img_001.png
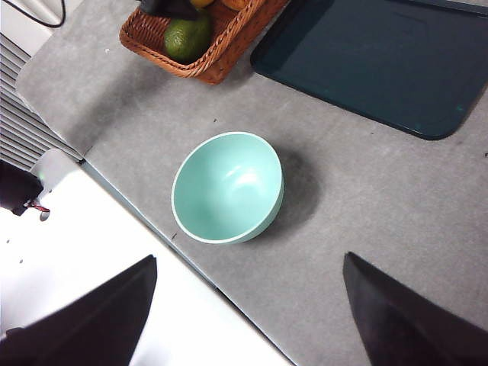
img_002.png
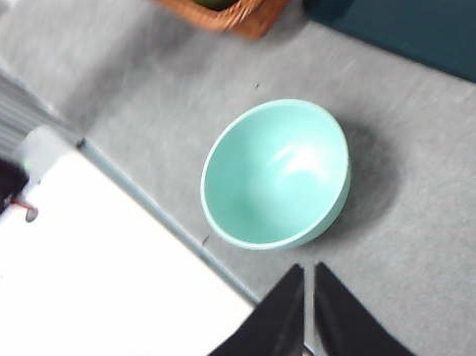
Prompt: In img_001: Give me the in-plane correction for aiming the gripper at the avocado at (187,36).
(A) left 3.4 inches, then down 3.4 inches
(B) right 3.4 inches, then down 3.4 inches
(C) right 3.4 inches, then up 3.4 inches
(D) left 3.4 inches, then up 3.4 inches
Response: D

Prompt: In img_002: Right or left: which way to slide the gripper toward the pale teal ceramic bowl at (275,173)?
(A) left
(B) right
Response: A

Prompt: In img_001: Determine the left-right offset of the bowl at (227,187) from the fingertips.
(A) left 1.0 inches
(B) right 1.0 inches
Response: A

